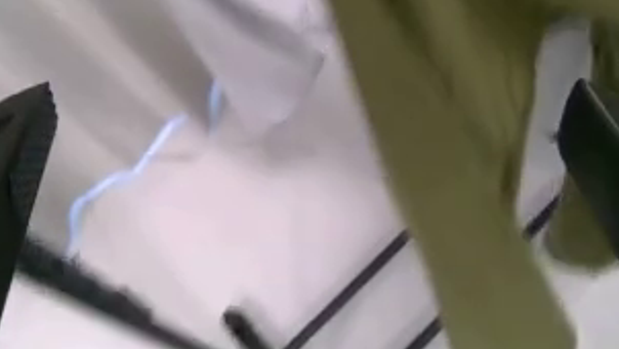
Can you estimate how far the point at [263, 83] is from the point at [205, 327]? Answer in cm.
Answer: That's roughly 61.8 cm.
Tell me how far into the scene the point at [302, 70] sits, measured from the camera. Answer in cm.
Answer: Close to 74.1 cm.
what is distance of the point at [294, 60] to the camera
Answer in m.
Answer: Around 0.720 m.
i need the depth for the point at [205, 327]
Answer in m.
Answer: Looks like 1.225 m.
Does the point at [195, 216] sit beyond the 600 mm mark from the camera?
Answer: Yes.
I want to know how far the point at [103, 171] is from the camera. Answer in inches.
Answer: Looks like 56.2 in.
